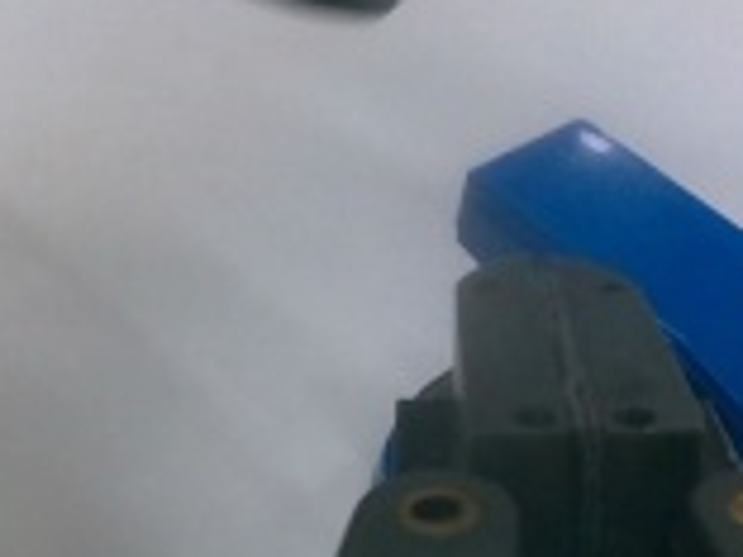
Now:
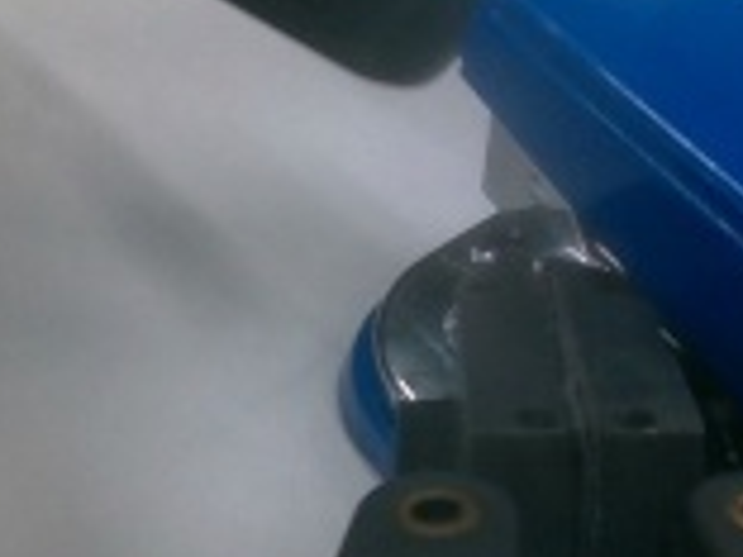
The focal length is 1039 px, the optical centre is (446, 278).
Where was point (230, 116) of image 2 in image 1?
[279, 280]
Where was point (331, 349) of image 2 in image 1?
[365, 456]
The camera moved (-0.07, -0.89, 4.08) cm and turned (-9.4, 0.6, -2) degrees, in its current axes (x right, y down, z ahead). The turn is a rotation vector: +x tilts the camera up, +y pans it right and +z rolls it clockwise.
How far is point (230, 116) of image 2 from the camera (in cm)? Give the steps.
In image 1: (279, 280)
Lens distortion: small
Corrected for the turn = (279, 280) rotated by (9.4, -0.6, 2) degrees = (268, 102)
Disparity in x = 268 − 230 = 38 px
Pixels from centre = 268 − 446 = -178 px
Depth = (focal length × move right − pixels from centre × move ahead) ÷ disparity = (1039 × (-0.07) − (-178) × 4.08) ÷ 38 = (-72.73 − (-726.24)) ÷ 38 = 653.51 ÷ 38 = 17.2 cm
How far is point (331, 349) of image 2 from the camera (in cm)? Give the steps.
In image 1: (365, 456)
Lens distortion: small
Corrected for the turn = (365, 456) rotated by (9.4, -0.6, 2) degrees = (352, 281)
Disparity in y = 281 − 349 = -68 px
Pixels from centre = 281 − 278 = 3 px
Depth = (focal length × move down − pixels from centre × move ahead) ÷ disparity = (1039 × (-0.89) − 3 × 4.08) ÷ (-68) = (-924.71 − 12.24) ÷ (-68) = -936.95 ÷ (-68) = 13.8 cm
